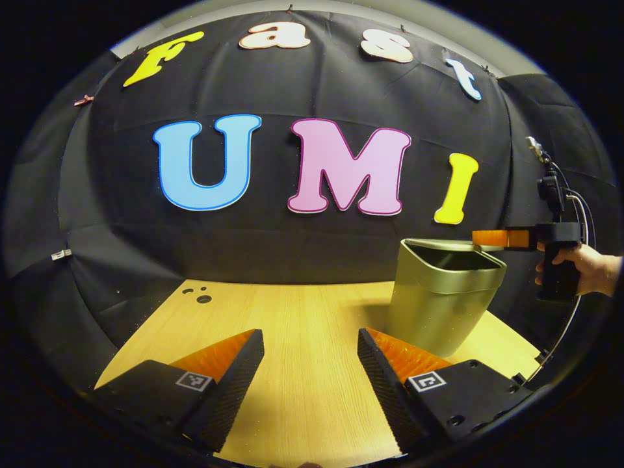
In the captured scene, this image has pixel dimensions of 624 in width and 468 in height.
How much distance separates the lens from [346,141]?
1.629 feet

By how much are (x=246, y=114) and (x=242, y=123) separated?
0.103 feet

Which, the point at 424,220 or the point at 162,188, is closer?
the point at 162,188

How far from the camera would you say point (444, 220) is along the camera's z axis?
1.998 ft

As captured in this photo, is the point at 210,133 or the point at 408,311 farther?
the point at 210,133

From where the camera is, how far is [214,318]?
52.5 cm

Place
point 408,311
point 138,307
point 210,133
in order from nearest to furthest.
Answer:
point 408,311 → point 210,133 → point 138,307

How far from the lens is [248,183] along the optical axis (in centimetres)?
52.9

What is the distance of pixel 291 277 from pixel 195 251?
351 millimetres

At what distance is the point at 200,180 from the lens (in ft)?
1.65

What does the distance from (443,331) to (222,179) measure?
66.8 centimetres

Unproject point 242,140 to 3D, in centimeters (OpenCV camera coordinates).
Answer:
(-18.1, -28.1, 47.3)

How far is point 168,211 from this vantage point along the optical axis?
52.9 cm

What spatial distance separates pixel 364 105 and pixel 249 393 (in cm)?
82.2

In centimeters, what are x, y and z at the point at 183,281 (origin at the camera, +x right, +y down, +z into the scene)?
(-52.0, 21.3, 70.9)

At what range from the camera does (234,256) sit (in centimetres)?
64.3

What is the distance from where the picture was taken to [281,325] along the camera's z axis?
0.53 metres

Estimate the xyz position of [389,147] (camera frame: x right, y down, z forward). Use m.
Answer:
(0.218, -0.276, 0.511)

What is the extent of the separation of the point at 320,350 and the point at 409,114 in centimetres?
76.2

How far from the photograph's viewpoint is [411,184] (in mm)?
560

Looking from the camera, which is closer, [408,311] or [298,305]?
[408,311]

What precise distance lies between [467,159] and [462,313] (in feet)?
1.89

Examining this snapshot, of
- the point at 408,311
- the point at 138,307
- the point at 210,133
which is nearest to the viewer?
the point at 408,311
